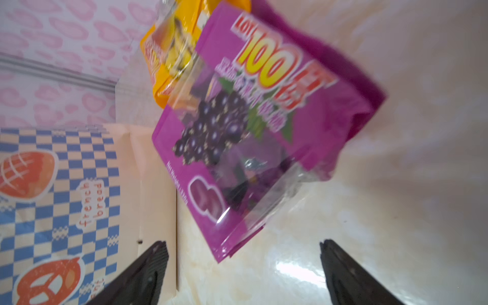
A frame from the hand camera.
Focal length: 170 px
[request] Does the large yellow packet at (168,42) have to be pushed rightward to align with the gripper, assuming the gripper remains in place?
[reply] Yes
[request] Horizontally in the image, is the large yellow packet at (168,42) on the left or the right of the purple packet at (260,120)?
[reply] Left
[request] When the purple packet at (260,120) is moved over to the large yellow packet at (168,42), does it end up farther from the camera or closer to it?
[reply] Farther
